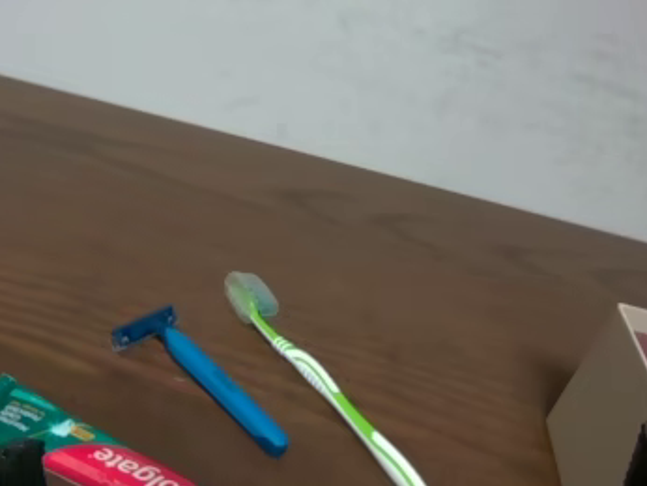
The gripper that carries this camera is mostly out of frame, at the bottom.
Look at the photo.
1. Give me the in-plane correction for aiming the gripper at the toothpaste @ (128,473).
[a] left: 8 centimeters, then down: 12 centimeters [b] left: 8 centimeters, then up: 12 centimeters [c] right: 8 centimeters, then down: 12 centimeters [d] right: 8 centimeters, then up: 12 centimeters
a
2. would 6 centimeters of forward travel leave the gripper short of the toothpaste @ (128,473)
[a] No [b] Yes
b
